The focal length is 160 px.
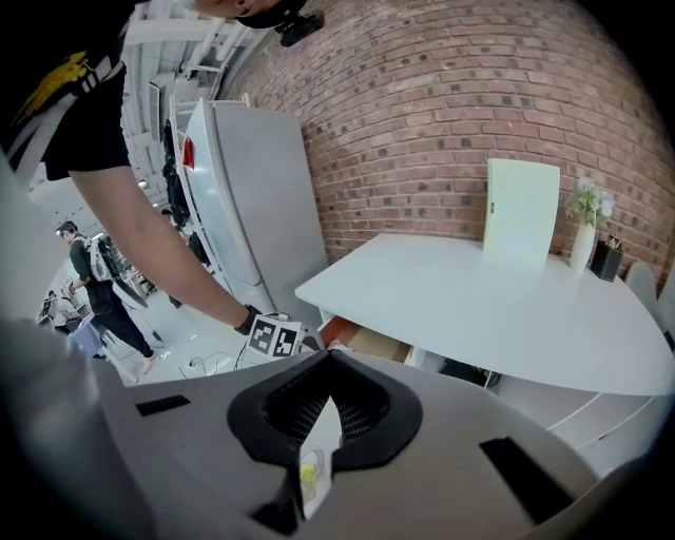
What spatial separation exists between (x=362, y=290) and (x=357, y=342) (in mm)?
247

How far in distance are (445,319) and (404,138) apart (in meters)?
0.72

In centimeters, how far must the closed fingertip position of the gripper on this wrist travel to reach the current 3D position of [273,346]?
18.4

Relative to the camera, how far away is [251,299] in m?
0.83

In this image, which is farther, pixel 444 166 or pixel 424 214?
pixel 424 214

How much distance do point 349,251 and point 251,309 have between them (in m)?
0.82

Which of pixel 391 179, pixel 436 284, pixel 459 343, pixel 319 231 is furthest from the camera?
pixel 319 231

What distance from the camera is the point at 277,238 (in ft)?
2.50

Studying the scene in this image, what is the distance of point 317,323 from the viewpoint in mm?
1108

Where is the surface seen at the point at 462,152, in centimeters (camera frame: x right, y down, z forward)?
(49.6, -46.0, 43.9)

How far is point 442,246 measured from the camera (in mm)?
569

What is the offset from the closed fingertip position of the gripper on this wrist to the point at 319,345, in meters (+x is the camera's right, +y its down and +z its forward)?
(-0.033, 0.134, 0.267)

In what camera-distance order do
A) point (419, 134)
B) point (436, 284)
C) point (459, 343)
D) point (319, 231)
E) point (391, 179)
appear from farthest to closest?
point (319, 231) → point (391, 179) → point (419, 134) → point (436, 284) → point (459, 343)

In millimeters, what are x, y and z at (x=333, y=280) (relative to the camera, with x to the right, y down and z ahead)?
(-5, 31, 491)

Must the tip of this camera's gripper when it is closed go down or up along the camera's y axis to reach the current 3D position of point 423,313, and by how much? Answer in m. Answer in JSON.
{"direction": "down", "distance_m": 0.039}

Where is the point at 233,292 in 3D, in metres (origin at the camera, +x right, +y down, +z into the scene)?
(-0.769, 0.171, 1.085)

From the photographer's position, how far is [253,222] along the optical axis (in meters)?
0.64

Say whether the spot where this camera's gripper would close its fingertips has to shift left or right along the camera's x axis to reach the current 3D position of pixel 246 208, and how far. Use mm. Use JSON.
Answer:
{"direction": "left", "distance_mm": 372}

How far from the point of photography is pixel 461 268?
1.355 feet

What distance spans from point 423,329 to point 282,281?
0.71m

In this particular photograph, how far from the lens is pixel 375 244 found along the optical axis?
708mm

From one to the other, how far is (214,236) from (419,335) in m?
1.03

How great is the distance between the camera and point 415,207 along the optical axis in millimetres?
669

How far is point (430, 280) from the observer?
0.40 metres

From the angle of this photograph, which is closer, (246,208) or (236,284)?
(246,208)

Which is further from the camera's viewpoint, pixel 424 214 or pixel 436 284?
pixel 424 214

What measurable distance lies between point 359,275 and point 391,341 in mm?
266
